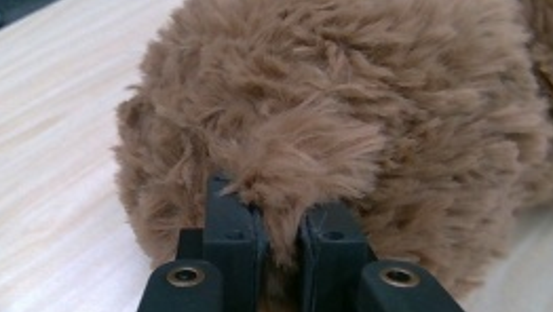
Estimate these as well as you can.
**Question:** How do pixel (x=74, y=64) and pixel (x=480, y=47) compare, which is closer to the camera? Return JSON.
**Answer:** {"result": "pixel (x=480, y=47)"}

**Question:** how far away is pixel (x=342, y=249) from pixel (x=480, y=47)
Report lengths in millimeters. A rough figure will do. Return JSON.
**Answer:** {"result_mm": 66}

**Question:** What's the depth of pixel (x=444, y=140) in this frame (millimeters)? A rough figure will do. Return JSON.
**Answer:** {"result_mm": 112}

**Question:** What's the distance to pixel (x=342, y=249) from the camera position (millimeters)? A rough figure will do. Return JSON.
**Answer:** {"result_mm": 81}

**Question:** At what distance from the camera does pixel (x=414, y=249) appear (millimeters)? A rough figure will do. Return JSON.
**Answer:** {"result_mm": 120}

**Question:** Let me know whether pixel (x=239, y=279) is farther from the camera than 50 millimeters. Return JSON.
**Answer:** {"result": true}

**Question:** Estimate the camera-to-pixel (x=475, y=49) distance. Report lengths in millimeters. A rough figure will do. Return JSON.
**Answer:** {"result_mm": 116}

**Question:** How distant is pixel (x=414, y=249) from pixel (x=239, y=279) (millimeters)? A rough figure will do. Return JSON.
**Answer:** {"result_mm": 57}

